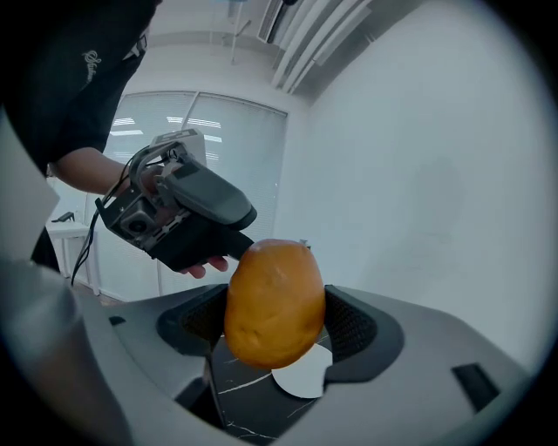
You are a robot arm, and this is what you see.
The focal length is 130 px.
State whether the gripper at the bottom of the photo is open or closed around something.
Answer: The gripper is closed around a rounded orange-brown object.
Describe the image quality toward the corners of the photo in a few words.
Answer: Dark and blurry.
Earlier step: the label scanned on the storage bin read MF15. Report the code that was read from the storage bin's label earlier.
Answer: The storage bin's label read MF15.
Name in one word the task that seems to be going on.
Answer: Handover
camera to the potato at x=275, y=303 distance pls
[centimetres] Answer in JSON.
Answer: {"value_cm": 5.9}
